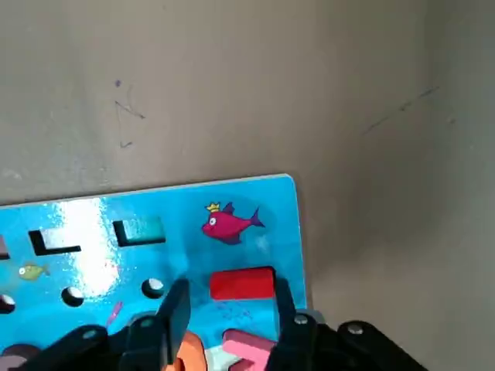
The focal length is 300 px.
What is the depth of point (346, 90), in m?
0.137
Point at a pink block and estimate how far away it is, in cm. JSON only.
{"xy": [250, 347], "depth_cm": 16.0}
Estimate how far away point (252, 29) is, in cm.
13.2
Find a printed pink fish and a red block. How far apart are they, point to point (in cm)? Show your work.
Printed pink fish: at (224, 227), depth ≈ 15.1 cm
Red block: at (251, 282), depth ≈ 15.2 cm
Offset in the image plane ≈ 3.1 cm
Depth offset = 15.2 - 15.1 = 0.1 cm
Distance = sqrt(offset in the image plane^2 + depth offset^2) = sqrt(3.1^2 + 0.1^2) = 3.1 cm
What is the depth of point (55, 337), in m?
0.168
